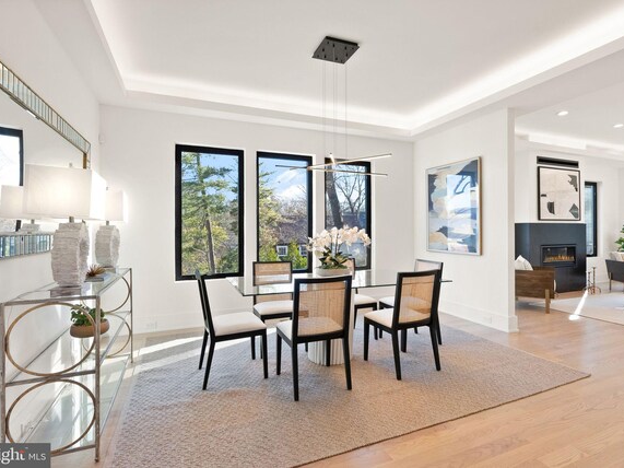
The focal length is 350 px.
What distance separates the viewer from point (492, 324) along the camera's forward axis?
431cm

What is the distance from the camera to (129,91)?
390 cm

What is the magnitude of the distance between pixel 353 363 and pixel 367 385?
0.46m

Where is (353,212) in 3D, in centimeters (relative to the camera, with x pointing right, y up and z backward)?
(67, 34, -553)

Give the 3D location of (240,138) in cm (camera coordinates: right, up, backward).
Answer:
(-95, 129, -473)

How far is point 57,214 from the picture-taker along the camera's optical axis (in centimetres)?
188

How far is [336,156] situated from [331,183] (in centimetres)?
40

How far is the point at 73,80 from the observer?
3.11 m

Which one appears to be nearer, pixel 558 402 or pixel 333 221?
pixel 558 402

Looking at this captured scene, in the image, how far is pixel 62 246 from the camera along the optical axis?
2.04 meters

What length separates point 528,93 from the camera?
3.63m

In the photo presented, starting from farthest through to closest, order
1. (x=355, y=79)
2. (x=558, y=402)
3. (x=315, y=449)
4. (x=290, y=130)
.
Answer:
(x=290, y=130)
(x=355, y=79)
(x=558, y=402)
(x=315, y=449)

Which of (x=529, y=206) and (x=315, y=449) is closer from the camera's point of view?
(x=315, y=449)

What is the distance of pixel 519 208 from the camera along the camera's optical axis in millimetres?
6502

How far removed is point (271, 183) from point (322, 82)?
5.18 ft

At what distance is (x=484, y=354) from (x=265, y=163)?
3594 millimetres

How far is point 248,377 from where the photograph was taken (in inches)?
116

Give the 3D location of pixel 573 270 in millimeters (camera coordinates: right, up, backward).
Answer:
(5184, -727, -6722)

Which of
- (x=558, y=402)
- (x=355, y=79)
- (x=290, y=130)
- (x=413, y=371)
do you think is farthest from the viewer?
(x=290, y=130)

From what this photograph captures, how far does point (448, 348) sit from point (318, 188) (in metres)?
2.77

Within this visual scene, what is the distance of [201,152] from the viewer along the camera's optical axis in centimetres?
464

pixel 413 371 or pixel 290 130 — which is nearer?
pixel 413 371

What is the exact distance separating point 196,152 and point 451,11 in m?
3.31
